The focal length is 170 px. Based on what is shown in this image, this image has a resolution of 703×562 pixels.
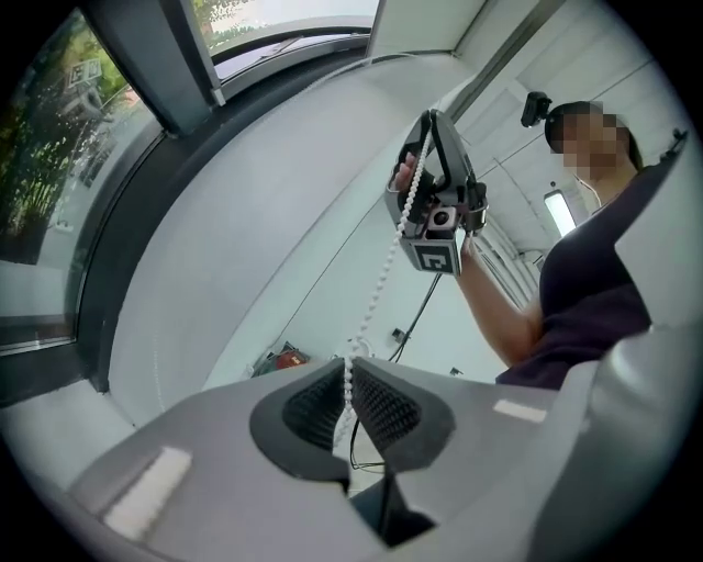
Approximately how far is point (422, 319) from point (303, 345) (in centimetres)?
141.5

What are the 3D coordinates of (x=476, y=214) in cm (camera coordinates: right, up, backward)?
(15.4, 7.5, -16.1)

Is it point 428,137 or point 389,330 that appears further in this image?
point 389,330

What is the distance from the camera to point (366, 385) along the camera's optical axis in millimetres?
82

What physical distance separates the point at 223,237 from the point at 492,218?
102.41 inches

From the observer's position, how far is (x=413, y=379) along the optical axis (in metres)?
0.068

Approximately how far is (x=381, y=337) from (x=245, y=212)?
1.855 meters

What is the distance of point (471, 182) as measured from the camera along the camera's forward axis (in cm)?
16.4

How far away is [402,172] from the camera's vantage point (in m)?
0.156

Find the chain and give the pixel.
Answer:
(386, 267)

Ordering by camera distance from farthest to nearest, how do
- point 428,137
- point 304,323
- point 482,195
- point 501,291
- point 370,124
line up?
1. point 304,323
2. point 370,124
3. point 501,291
4. point 482,195
5. point 428,137

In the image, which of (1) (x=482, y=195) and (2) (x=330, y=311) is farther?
(2) (x=330, y=311)

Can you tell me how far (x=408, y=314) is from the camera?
188.5cm

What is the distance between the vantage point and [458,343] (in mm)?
1979

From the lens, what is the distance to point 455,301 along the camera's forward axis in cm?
200.8

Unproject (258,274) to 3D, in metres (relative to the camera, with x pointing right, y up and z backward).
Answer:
(-0.114, 0.004, -0.201)

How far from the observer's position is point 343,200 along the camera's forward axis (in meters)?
0.259

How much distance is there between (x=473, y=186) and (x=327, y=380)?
26.3cm
